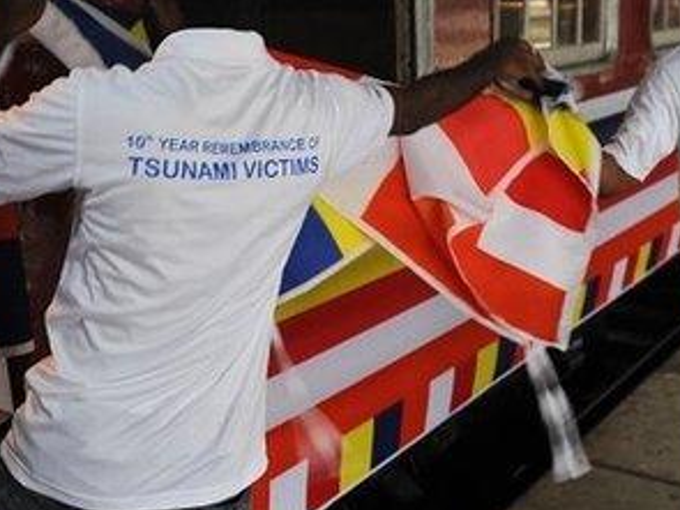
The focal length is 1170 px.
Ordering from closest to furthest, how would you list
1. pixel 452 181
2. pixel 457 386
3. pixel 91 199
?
pixel 91 199 → pixel 452 181 → pixel 457 386

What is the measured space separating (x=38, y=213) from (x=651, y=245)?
9.85 feet

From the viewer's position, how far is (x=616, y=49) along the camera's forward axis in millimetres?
4444

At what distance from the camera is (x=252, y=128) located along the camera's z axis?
1.52 meters

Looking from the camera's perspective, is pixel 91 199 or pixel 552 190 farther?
pixel 552 190

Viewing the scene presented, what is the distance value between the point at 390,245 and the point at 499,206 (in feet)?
0.84

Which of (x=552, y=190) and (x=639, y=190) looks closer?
(x=552, y=190)

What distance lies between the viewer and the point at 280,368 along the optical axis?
2422 millimetres

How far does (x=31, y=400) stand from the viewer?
160 cm

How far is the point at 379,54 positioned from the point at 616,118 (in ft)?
4.58

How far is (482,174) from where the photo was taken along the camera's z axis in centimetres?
241

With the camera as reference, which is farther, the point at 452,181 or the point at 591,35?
the point at 591,35

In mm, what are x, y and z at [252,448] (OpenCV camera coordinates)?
(-126, 277, 1691)

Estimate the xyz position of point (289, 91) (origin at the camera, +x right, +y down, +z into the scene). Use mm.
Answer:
(-69, -221, 1574)

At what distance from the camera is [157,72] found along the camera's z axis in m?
1.46

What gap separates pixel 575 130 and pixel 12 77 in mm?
1178

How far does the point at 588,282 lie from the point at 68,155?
2710 millimetres

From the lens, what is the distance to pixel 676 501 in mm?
3471

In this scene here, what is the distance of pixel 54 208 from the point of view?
2.06 metres

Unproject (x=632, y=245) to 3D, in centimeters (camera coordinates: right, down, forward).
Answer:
(105, -3, 426)

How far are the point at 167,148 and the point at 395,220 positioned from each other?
3.24 feet

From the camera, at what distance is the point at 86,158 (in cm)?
144

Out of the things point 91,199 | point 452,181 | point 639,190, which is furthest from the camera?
point 639,190
